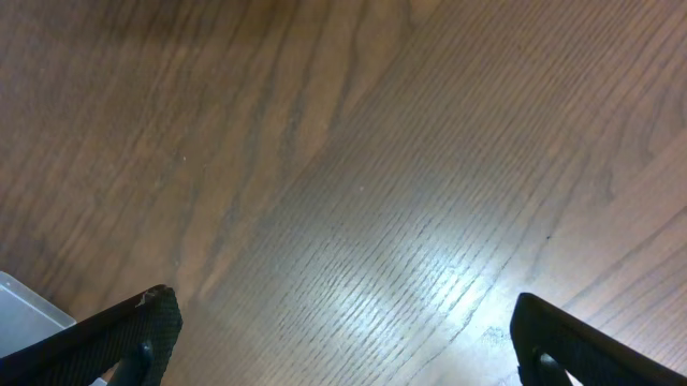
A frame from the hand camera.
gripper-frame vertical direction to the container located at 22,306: down
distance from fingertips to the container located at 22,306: 9.7 in
